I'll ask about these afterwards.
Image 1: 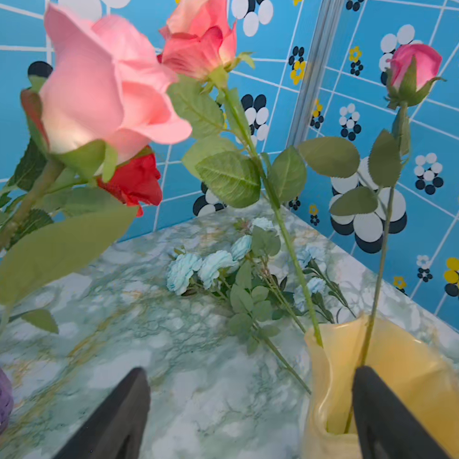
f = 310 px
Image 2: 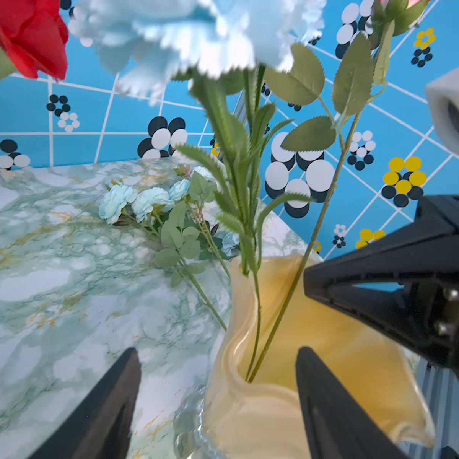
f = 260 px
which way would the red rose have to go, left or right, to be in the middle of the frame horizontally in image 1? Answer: right
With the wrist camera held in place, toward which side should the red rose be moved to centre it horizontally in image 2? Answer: right
